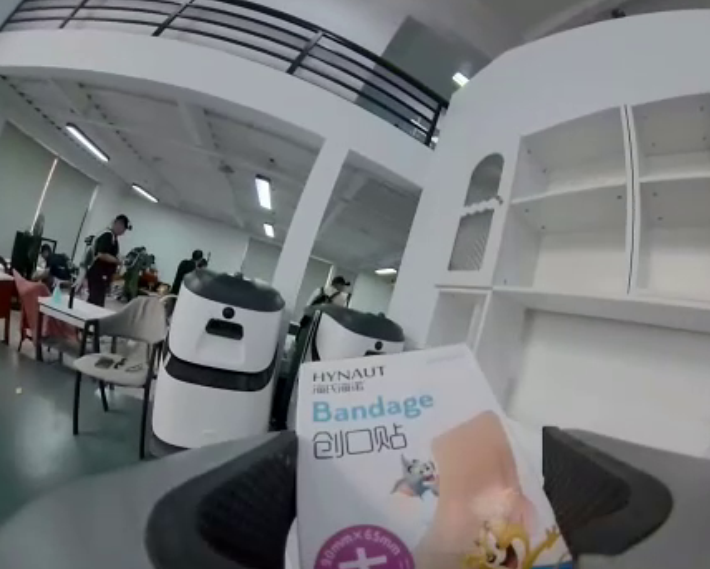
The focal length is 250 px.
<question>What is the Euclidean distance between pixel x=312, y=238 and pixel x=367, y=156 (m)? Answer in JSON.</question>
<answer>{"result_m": 0.82}</answer>
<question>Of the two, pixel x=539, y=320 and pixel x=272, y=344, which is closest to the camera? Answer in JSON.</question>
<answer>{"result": "pixel x=539, y=320"}</answer>
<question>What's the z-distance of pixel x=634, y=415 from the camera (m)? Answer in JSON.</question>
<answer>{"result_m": 0.36}</answer>
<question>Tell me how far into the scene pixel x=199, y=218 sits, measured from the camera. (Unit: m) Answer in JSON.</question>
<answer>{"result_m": 4.74}</answer>
